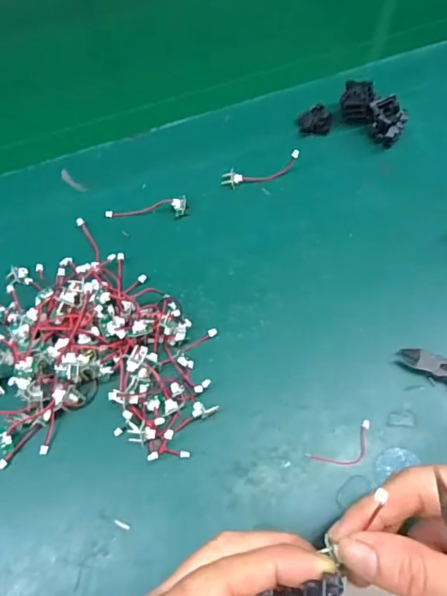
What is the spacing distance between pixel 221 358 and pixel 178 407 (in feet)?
0.137

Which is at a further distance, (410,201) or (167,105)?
(167,105)

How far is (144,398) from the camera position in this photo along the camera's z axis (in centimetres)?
30.8

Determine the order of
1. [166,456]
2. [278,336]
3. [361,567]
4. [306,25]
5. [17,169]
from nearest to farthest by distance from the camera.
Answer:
1. [361,567]
2. [166,456]
3. [278,336]
4. [17,169]
5. [306,25]

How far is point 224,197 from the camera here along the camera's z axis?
0.385 metres

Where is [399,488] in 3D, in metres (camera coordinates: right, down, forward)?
(0.077, 0.084, 0.216)

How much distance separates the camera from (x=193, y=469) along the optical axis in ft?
0.974

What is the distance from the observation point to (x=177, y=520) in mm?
288

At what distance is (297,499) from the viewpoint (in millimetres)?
291

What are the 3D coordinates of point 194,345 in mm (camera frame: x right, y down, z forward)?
(-19, 32, 329)

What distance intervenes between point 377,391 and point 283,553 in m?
0.135

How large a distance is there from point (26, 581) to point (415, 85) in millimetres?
468

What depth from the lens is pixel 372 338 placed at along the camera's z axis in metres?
0.329

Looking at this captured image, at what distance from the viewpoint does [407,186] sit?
1.266 feet

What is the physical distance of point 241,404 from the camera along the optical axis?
1.028 feet

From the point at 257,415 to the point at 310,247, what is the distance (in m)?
0.129

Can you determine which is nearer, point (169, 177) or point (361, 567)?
point (361, 567)

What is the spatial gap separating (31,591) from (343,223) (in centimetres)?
30.7

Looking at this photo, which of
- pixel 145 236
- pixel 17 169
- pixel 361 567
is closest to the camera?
pixel 361 567

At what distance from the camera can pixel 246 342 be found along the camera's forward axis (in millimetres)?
331

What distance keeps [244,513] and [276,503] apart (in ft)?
0.064

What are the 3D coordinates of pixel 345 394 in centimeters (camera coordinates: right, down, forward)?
(7.8, 6.2, 31.3)
